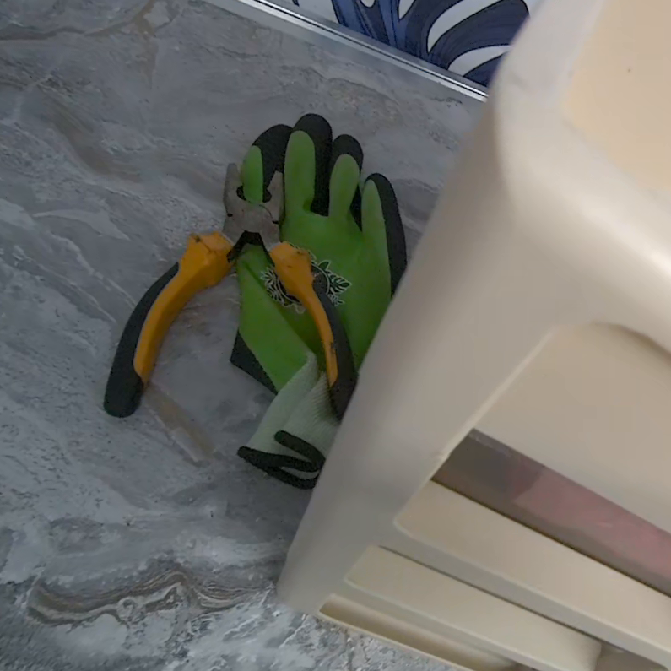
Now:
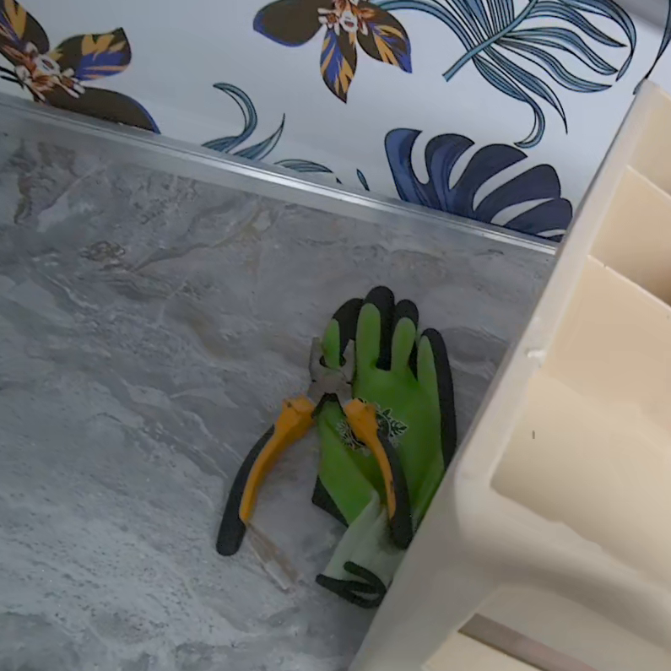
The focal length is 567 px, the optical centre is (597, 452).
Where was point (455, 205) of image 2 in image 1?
[406, 41]
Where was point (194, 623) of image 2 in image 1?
[75, 494]
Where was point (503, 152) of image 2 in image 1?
out of view
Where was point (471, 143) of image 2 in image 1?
out of view
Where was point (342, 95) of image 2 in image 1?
out of view
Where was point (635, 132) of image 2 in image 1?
out of view
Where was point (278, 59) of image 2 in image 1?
out of view
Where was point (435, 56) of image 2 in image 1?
out of view
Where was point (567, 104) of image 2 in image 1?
out of view
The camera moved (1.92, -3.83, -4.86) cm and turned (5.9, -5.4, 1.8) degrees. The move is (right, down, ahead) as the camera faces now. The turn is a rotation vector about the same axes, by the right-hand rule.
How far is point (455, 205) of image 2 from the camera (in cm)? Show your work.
In image 1: (406, 41)
Lens distortion: small, but non-square pixels can throw off triangulation
Depth ≈ 58.4 cm
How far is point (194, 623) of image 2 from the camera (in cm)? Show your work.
In image 1: (75, 494)
Lens distortion: small, but non-square pixels can throw off triangulation
Depth ≈ 32.1 cm
